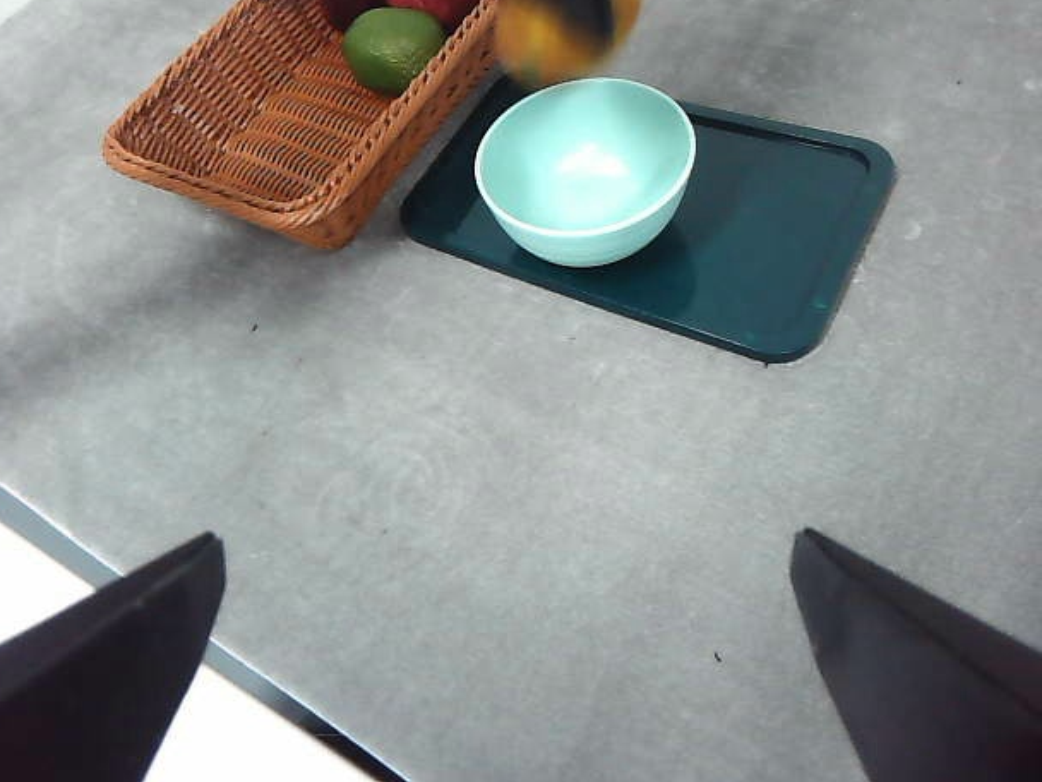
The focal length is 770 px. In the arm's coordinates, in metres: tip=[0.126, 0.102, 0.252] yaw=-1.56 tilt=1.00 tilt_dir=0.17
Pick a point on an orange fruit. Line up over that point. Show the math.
Orange fruit: at (549, 31)
Spot straight below the gripper: (646, 774)
Offset right in the picture ≈ 0.001 m
Offset up in the picture ≈ 0.246 m
Picture right, in the arm's axes = (cos(yaw), sin(yaw)) = (cos(-1.56), sin(-1.56)) = (0.011, -1.000)
Picture up, in the arm's axes = (-sin(yaw), cos(yaw)) = (1.000, 0.011)
Move = offset right × picture right + offset up × picture up = 0.001 × (0.011, -1.000) + 0.246 × (1.000, 0.011) = (0.246, 0.002) m
Target = tip + move = (0.126, 0.102) + (0.246, 0.002) = (0.372, 0.104) m
Length of the move = √(0.246² + 0.002²) = 0.246 m
Lined up already (within 0.02 m)? 0.246 ≥ 0.02, so no
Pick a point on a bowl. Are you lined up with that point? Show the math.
Bowl: at (583, 167)
Spot straight below the gripper: (646, 774)
Offset right in the picture ≈ -0.002 m
Offset up in the picture ≈ 0.326 m
Picture right, in the arm's axes = (cos(yaw), sin(yaw)) = (cos(-1.56), sin(-1.56)) = (0.011, -1.000)
Picture up, in the arm's axes = (-sin(yaw), cos(yaw)) = (1.000, 0.011)
Move = offset right × picture right + offset up × picture up = -0.002 × (0.011, -1.000) + 0.326 × (1.000, 0.011) = (0.326, 0.006) m
Target = tip + move = (0.126, 0.102) + (0.326, 0.006) = (0.452, 0.108) m
Length of the move = √(0.326² + 0.006²) = 0.326 m
Lined up (within 0.02 m)? 0.326 ≥ 0.02, so no
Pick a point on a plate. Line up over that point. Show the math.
Plate: at (768, 252)
Spot straight below the gripper: (646, 774)
Offset right in the picture ≈ 0.094 m
Offset up in the picture ≈ 0.255 m
Picture right, in the arm's axes = (cos(yaw), sin(yaw)) = (cos(-1.56), sin(-1.56)) = (0.011, -1.000)
Picture up, in the arm's axes = (-sin(yaw), cos(yaw)) = (1.000, 0.011)
Move = offset right × picture right + offset up × picture up = 0.094 × (0.011, -1.000) + 0.255 × (1.000, 0.011) = (0.256, -0.091) m
Target = tip + move = (0.126, 0.102) + (0.256, -0.091) = (0.382, 0.011) m
Length of the move = √(0.256² + (-0.091)²) = 0.272 m
Lined up already (within 0.02 m)? 0.272 ≥ 0.02, so no
